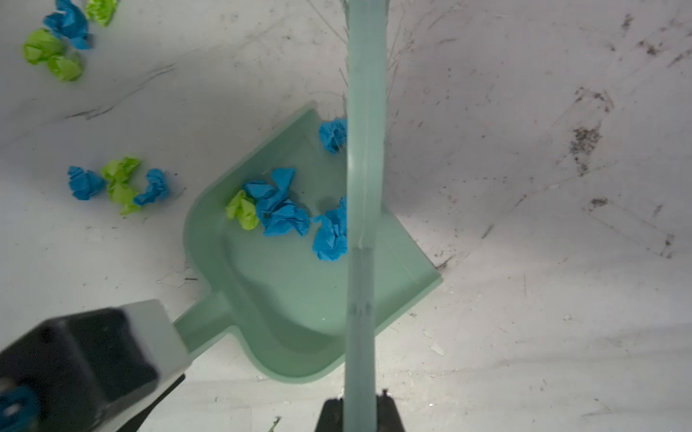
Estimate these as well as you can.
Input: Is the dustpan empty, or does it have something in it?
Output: It has something in it
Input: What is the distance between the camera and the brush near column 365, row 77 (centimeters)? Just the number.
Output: 8.2
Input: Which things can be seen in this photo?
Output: There is a dustpan, a long pale green tool with bristles, crumpled blue and green bits, and parts of a gripper on a scuffed pale surface.
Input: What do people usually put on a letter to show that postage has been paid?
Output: A stamp
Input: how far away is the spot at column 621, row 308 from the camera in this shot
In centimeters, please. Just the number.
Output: 18.8
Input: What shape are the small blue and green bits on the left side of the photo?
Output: They are irregular, crumpled little balls.
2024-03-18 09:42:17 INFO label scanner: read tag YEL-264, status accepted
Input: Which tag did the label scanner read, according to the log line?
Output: The label scanner read tag YEL-264.
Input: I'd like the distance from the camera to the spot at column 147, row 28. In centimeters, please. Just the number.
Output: 27.4
